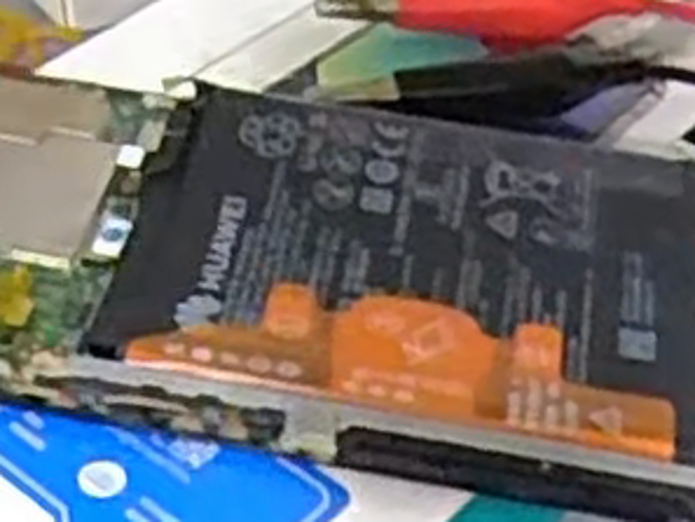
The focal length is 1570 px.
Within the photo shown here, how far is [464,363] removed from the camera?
228mm

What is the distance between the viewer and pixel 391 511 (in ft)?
0.730

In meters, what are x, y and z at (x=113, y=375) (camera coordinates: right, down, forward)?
(-0.033, 0.016, 0.225)

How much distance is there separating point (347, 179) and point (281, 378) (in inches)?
1.66

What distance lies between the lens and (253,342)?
8.99 inches

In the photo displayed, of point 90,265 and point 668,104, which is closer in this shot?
point 90,265

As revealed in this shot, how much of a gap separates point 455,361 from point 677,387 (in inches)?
1.26

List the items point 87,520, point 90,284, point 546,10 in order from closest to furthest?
point 87,520
point 90,284
point 546,10

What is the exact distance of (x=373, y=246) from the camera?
0.798 feet

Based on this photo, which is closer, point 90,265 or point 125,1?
point 90,265

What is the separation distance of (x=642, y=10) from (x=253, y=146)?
0.301 feet

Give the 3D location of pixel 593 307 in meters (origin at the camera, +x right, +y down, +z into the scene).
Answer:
(0.037, 0.007, 0.238)

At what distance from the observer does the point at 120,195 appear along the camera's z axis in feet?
0.836

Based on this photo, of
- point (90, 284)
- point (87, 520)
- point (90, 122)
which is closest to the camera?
point (87, 520)

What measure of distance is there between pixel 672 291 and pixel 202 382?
0.241 ft

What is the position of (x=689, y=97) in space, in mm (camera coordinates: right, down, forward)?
(63, -30, 293)

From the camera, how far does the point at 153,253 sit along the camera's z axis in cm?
24.4

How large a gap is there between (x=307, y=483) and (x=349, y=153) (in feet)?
0.196

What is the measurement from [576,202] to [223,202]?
0.056 m

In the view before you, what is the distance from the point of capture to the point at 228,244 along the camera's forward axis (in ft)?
0.792

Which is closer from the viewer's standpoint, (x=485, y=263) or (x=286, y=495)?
(x=286, y=495)

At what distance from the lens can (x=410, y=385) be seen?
225 millimetres

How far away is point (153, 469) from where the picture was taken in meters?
0.222
